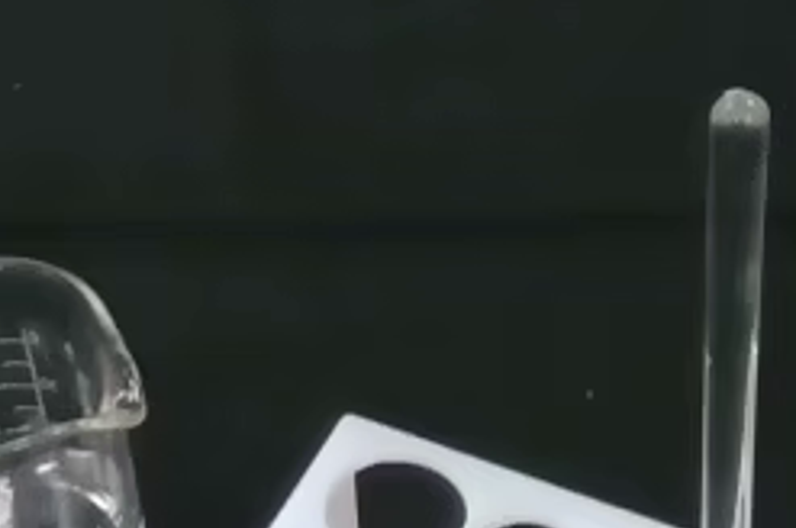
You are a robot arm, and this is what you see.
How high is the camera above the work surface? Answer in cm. About 42.6 cm.
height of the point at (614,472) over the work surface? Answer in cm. About 0.0 cm.
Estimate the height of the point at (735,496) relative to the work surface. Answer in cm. About 17.3 cm.
